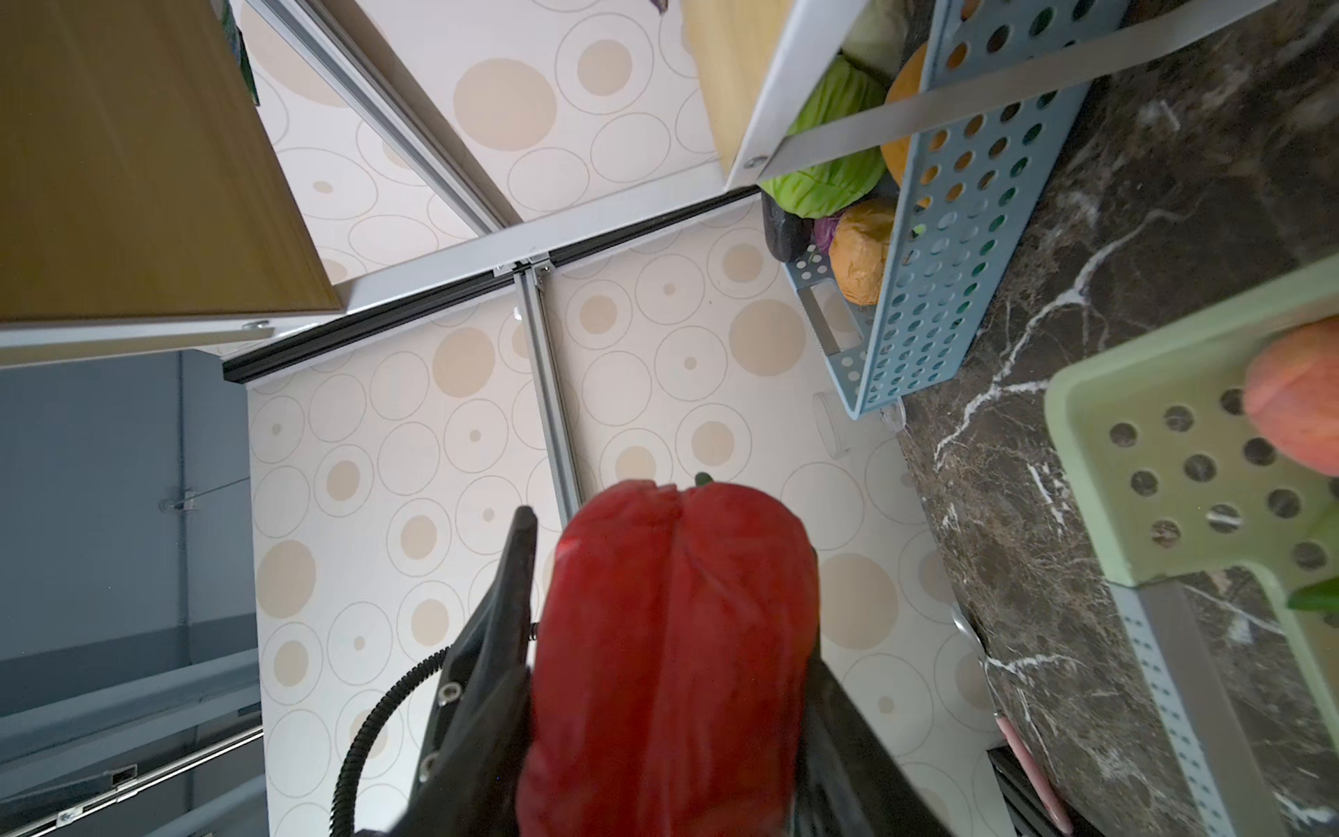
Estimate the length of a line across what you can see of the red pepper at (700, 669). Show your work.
True size ≈ 4.5 cm
Opposite edges: (537, 648), (802, 683)
Apparent size = √((802 - 537)² + (683 - 648)²) = 267 px
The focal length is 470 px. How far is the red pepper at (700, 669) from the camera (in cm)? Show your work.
Depth = focal length × true size / apparent size = 470 × 4.5 / 267 = 7.9 cm
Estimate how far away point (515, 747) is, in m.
0.078
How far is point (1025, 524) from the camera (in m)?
0.334
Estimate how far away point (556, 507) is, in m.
0.654
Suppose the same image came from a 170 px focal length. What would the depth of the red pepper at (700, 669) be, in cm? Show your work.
Depth = focal length × true size / apparent size = 170 × 4.5 / 267 = 2.9 cm
